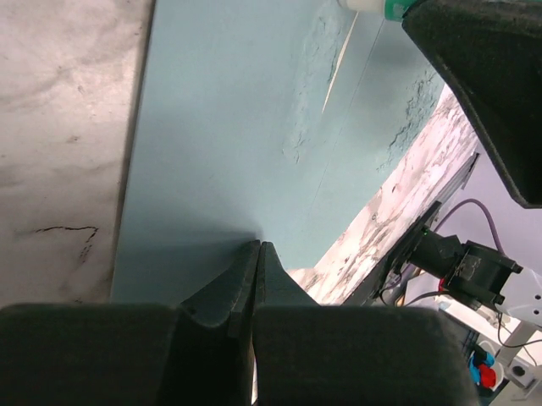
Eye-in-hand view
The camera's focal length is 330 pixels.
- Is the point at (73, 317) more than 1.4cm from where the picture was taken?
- Yes
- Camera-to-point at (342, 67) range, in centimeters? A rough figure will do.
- 13cm
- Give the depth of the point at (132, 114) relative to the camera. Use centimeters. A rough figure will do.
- 8cm
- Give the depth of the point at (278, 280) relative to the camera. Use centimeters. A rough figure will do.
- 10cm
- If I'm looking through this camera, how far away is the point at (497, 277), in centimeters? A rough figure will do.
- 44cm
